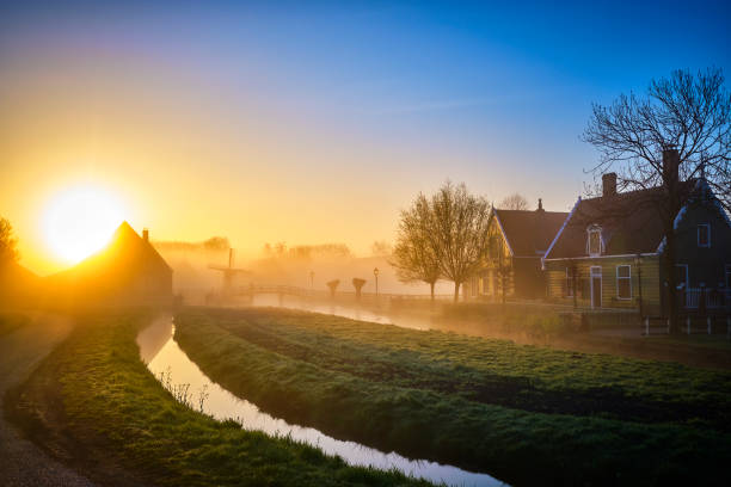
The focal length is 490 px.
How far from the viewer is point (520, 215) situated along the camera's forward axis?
44.7 metres

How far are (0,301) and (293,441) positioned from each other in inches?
2009

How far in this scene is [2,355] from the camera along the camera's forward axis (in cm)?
1805

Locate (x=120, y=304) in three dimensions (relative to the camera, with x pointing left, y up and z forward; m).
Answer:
(26.16, -6.56, 52.59)

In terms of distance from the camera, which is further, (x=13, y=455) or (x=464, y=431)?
(x=464, y=431)

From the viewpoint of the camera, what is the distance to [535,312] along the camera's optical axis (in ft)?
85.2

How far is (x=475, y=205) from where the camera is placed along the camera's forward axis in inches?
1506

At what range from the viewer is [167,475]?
798cm

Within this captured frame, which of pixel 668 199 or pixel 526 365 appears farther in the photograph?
pixel 668 199

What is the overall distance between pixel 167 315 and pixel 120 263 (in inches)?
647

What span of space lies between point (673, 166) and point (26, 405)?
23024 mm

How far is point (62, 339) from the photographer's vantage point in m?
22.7

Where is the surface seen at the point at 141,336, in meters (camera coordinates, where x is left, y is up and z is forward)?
(13.15, -5.43, 28.97)

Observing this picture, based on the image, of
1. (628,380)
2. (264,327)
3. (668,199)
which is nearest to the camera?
(628,380)

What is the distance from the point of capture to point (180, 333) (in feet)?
93.8

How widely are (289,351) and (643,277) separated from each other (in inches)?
820

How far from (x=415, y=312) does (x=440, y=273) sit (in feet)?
22.6

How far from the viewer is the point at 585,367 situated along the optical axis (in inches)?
612

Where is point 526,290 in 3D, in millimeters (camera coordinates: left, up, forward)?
(-13377, -3928, 41094)

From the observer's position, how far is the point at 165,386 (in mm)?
16328

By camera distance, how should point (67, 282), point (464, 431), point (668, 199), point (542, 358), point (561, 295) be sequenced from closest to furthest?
point (464, 431) → point (542, 358) → point (668, 199) → point (561, 295) → point (67, 282)

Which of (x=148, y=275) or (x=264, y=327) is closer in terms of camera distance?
(x=264, y=327)

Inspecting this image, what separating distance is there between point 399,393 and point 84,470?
7295 mm
